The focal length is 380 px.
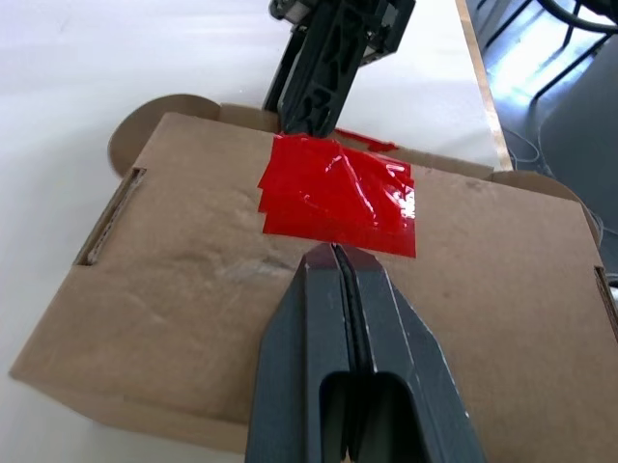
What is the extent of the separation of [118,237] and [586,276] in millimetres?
136

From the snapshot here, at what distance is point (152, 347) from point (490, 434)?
0.078 metres

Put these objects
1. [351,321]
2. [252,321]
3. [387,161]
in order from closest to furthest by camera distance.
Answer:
1. [351,321]
2. [252,321]
3. [387,161]

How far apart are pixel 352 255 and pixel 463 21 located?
1.057ft

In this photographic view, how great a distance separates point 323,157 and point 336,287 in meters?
0.064

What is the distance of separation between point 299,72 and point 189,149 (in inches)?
2.24

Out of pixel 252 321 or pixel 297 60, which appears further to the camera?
pixel 297 60

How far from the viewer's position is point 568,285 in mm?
111

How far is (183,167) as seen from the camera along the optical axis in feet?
0.382

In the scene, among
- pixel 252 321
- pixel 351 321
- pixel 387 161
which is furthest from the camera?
pixel 387 161

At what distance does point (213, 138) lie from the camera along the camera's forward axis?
0.411 feet

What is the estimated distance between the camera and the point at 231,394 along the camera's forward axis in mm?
80

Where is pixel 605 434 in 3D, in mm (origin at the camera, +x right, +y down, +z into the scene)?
(70, 48, 88)

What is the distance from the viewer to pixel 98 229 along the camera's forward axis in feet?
0.331

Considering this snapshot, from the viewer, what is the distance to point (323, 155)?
0.404 feet

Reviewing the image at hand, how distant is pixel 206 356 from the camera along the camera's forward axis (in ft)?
0.275

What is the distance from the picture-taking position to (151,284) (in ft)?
0.301

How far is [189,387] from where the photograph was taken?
0.263 feet

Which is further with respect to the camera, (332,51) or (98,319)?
(332,51)

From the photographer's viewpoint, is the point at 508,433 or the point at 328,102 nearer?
the point at 508,433

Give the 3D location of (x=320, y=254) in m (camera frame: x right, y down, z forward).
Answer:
(0.003, 0.005, 0.086)

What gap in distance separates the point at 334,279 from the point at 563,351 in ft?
0.236

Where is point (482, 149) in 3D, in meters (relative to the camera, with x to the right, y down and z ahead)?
(0.106, -0.050, 0.230)
